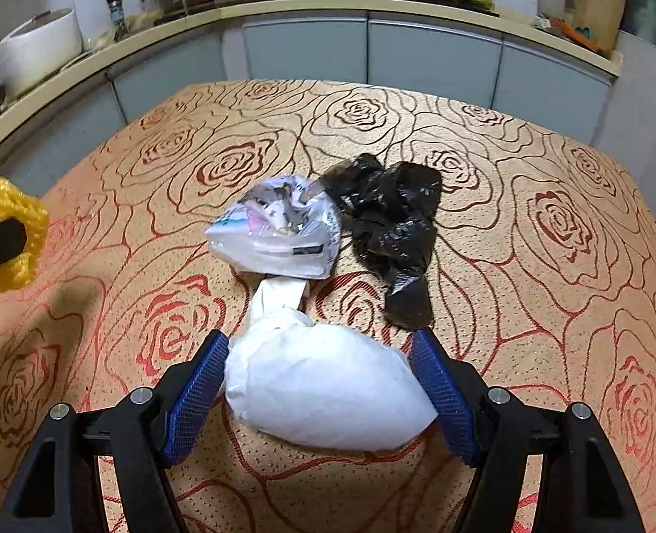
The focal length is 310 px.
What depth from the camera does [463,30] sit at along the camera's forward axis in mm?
563

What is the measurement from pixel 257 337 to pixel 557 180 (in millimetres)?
271

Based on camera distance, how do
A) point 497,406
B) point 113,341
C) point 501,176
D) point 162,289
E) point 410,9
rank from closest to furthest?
point 497,406
point 113,341
point 162,289
point 501,176
point 410,9

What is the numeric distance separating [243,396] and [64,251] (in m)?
0.206

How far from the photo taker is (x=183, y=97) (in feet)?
1.193

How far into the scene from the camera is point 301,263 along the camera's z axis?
0.420ft

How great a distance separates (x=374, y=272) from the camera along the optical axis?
15.8 cm

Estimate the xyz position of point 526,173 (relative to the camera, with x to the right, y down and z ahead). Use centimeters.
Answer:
(16.9, -7.7, 21.6)

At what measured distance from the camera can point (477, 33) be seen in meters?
0.556

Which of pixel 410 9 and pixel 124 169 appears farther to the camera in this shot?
pixel 410 9

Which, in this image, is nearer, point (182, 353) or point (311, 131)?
point (182, 353)

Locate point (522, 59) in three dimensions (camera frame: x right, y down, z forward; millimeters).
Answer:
(518, -537, 560)

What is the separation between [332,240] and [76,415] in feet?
0.401

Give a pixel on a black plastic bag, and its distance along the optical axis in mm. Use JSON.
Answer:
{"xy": [389, 228], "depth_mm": 131}

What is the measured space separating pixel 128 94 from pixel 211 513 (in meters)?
0.705

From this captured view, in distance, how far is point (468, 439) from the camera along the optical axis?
0.211 ft

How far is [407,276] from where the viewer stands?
5.08 inches

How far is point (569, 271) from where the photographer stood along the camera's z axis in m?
0.152
